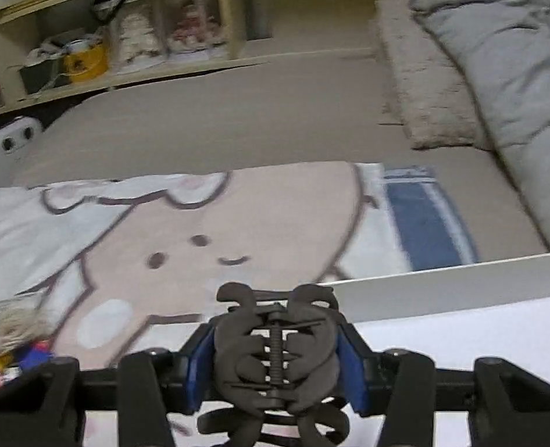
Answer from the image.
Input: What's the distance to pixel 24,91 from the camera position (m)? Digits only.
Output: 1.125
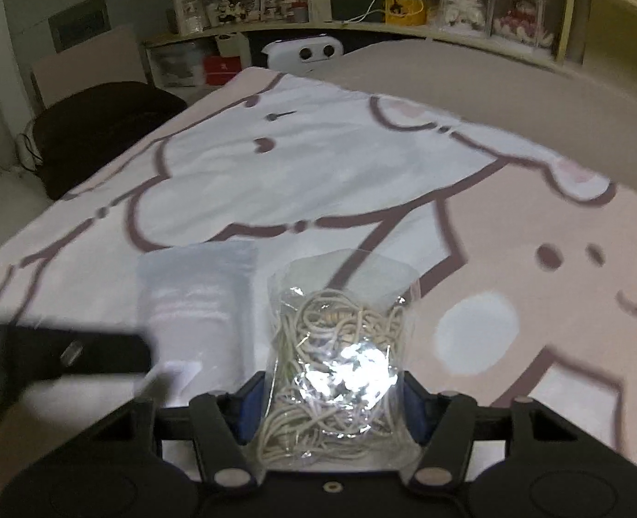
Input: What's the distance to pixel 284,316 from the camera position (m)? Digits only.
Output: 0.154
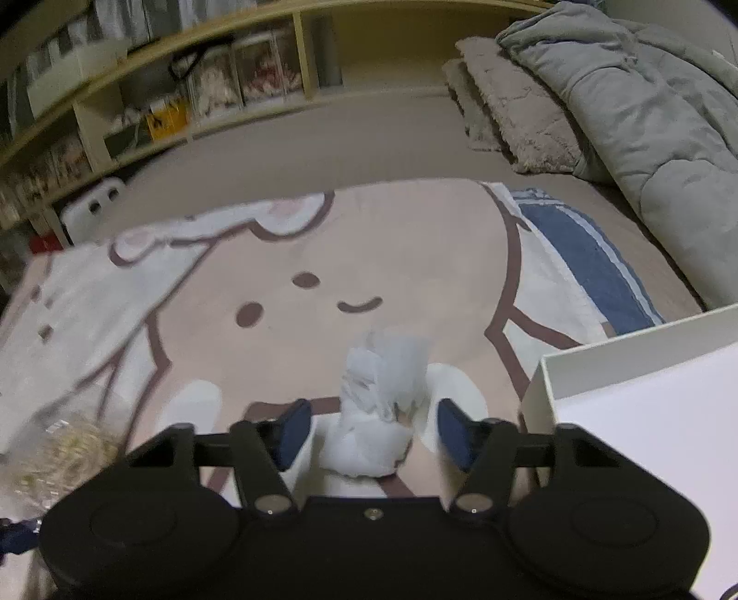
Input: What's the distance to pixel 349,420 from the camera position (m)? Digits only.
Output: 0.168
